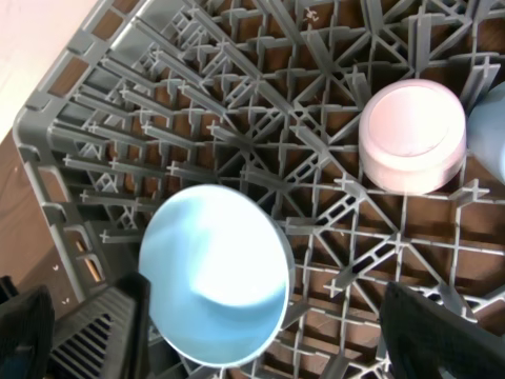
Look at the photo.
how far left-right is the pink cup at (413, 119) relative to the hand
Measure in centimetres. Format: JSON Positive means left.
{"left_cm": -11.4}
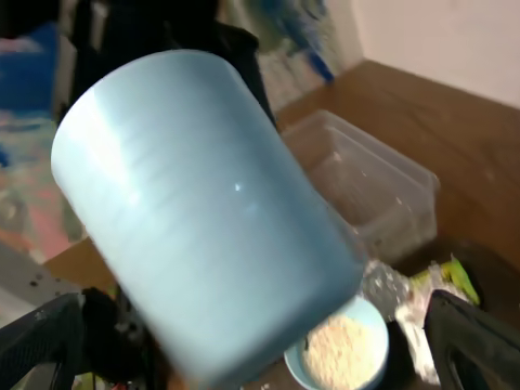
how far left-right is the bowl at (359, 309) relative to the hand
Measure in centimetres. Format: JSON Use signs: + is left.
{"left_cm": -12.1}
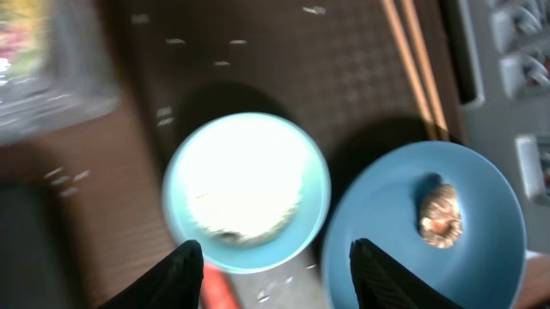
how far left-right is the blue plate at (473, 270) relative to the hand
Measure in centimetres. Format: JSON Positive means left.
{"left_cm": -19.9}
